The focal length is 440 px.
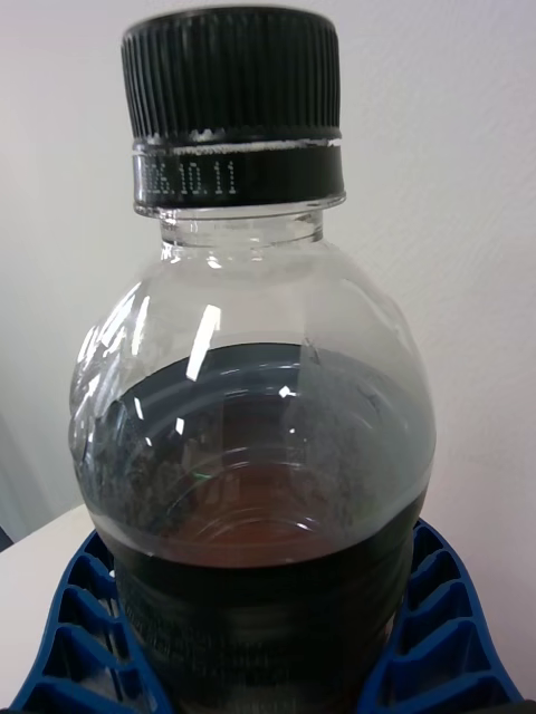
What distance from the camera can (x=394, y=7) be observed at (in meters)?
0.205

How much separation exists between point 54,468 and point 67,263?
495 millimetres

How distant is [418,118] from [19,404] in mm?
870

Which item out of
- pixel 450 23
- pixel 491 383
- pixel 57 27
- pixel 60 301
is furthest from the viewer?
pixel 60 301

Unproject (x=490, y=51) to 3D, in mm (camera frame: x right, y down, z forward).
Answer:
(99, -134, 189)

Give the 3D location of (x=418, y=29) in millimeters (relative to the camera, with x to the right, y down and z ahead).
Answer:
(72, -154, 201)

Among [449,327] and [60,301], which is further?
[60,301]

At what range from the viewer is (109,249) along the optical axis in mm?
439

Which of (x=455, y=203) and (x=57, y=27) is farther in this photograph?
(x=57, y=27)

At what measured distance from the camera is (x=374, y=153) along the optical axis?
237 millimetres

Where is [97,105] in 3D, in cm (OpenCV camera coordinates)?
(-14.4, -22.2, 37.7)

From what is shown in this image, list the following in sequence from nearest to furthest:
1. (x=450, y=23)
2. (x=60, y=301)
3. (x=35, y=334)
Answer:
1. (x=450, y=23)
2. (x=60, y=301)
3. (x=35, y=334)

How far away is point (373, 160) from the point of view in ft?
0.784

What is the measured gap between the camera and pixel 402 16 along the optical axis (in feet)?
0.668

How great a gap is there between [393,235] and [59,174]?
376 millimetres

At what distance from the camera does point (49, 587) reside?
0.534 m

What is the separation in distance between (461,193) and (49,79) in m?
0.406

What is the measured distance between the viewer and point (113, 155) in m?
0.387

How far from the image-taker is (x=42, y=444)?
845 mm

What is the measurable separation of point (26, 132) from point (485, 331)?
0.504m

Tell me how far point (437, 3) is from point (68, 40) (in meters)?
0.327

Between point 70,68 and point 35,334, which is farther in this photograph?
point 35,334

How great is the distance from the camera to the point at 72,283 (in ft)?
1.713
